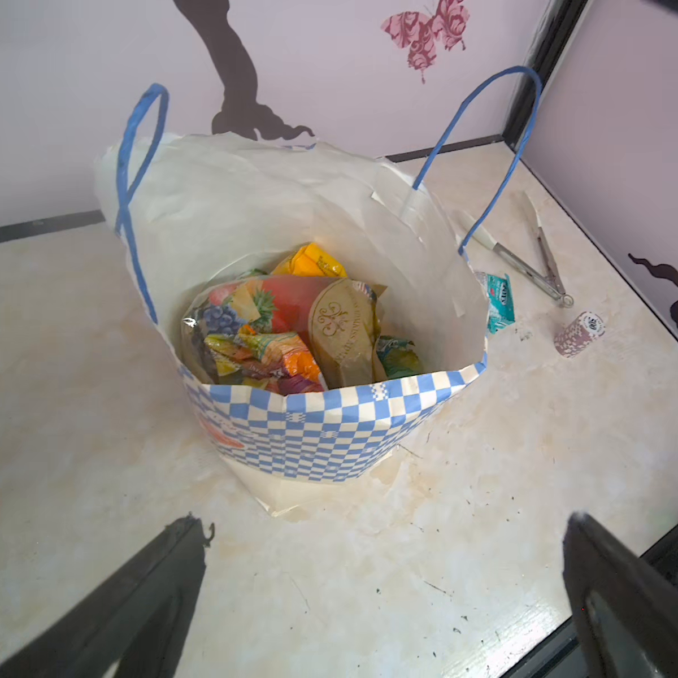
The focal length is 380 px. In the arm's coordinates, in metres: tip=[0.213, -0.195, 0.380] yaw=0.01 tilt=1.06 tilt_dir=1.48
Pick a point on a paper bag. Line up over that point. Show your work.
Paper bag: at (329, 433)
Where the gripper would land: (321, 577)
Gap right in the image ≈ -0.008 m (measured in the arm's xy plane; from this camera angle, the point appears right of the landing spot)
Gap up in the image ≈ 0.074 m
Image right, in the arm's axes = (cos(yaw), sin(yaw)) = (cos(0.01), sin(0.01)) = (1.000, 0.010)
Image up, in the arm's axes = (-sin(yaw), cos(yaw)) = (-0.010, 1.000)
Move = gap right × image right + gap up × image up = -0.008 × (1.000, 0.010) + 0.074 × (-0.010, 1.000) = (-0.009, 0.074) m
Target = tip + move = (0.213, -0.195) + (-0.009, 0.074) = (0.204, -0.121) m
Distance to move = √((-0.009)² + 0.074²) = 0.075 m
Lined up to begin with (within 0.02 m)? 0.075 ≥ 0.02, so no
